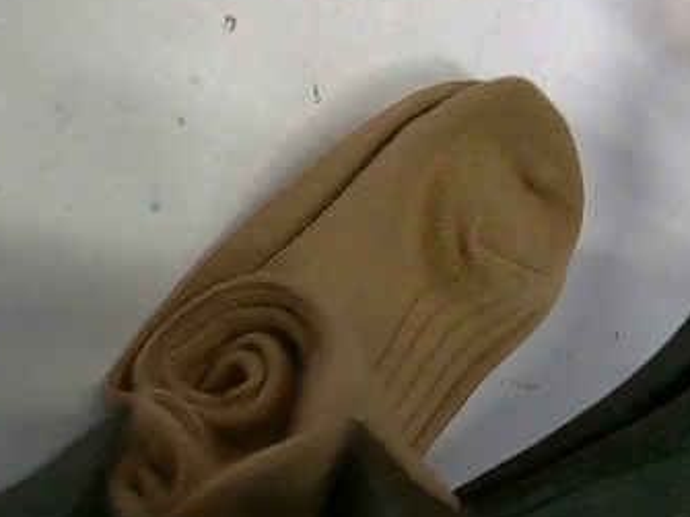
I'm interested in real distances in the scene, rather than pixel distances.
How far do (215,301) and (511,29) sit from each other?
121 millimetres

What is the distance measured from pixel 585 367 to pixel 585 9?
0.358 ft

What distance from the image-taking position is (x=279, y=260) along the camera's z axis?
168mm

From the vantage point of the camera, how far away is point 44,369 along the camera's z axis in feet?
0.462

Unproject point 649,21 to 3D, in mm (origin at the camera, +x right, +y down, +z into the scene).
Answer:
(96, -74, 273)

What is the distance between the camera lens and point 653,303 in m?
0.293

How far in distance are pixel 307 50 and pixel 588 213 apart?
11.9cm

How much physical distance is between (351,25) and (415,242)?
50 millimetres

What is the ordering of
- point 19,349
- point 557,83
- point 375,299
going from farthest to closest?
1. point 557,83
2. point 375,299
3. point 19,349

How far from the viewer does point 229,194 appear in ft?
0.547

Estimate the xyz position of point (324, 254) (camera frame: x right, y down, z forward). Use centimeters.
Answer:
(-0.5, -0.1, 17.4)

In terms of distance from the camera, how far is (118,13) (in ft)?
0.483

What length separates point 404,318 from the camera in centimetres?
18.8

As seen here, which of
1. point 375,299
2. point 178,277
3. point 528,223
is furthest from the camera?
point 528,223

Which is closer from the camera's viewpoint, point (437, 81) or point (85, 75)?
point (85, 75)

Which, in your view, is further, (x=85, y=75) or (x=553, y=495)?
(x=553, y=495)

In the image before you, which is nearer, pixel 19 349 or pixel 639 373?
pixel 19 349

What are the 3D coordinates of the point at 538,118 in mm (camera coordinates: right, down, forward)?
(47, -33, 205)

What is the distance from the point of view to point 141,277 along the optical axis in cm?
15.4

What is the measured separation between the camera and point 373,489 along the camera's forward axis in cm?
10.4

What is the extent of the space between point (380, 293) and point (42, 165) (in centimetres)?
7.9

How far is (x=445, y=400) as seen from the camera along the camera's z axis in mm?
199

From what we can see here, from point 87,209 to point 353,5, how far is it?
79mm
